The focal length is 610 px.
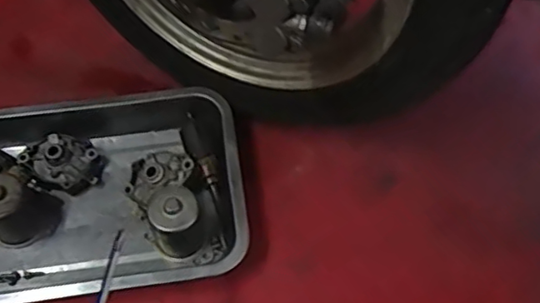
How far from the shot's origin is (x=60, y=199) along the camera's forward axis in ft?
2.081

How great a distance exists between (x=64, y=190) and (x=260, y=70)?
23.9 centimetres

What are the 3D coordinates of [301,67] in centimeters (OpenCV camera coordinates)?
(3.0, -8.2, 59.4)

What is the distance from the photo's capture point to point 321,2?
0.427 metres

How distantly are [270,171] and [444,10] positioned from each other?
10.48 inches

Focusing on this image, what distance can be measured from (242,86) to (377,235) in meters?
0.208

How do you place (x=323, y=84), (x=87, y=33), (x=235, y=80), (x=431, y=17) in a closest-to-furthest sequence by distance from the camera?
1. (x=431, y=17)
2. (x=323, y=84)
3. (x=235, y=80)
4. (x=87, y=33)

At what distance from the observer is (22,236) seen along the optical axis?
0.616 m

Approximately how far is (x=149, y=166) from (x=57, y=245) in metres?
0.122

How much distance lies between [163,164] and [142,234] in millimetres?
74

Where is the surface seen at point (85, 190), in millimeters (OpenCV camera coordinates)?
(-194, 41, 643)

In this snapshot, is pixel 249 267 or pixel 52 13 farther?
pixel 52 13

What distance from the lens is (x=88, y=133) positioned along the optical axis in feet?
2.198

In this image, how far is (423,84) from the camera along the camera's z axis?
52.3cm

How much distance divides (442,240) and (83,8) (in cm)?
53.5

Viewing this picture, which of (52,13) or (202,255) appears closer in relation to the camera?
(202,255)

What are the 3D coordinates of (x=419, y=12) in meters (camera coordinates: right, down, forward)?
(0.115, -0.106, 0.471)

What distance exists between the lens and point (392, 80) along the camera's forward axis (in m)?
0.519

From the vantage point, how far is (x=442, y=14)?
18.23 inches

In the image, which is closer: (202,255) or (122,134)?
(202,255)

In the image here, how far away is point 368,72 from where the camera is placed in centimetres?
53.9

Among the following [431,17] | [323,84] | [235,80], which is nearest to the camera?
[431,17]

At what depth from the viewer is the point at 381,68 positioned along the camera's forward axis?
0.525 m
